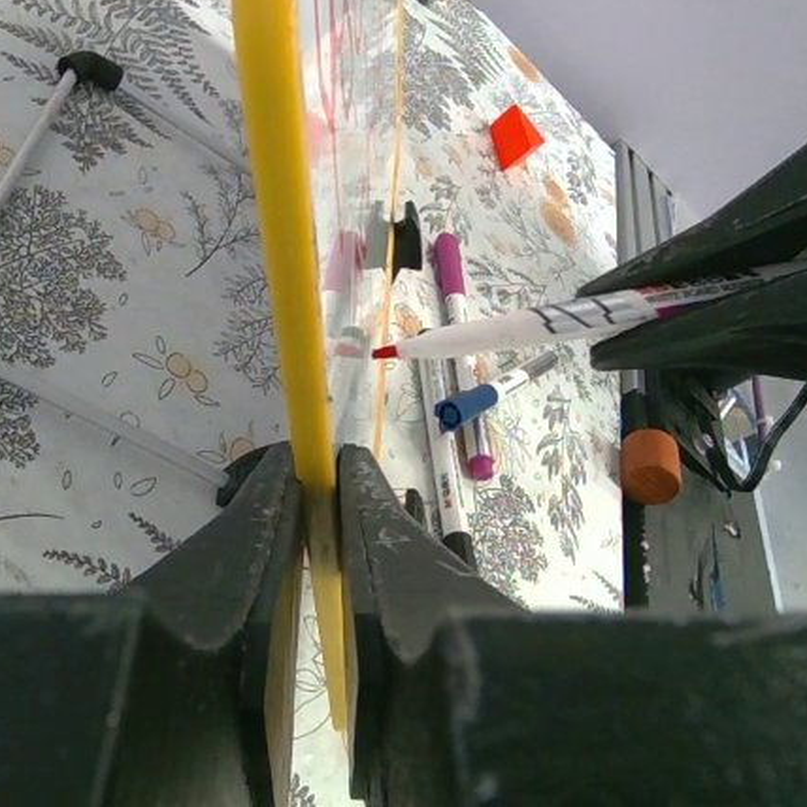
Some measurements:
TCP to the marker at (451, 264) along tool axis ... 220mm
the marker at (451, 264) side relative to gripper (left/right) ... right
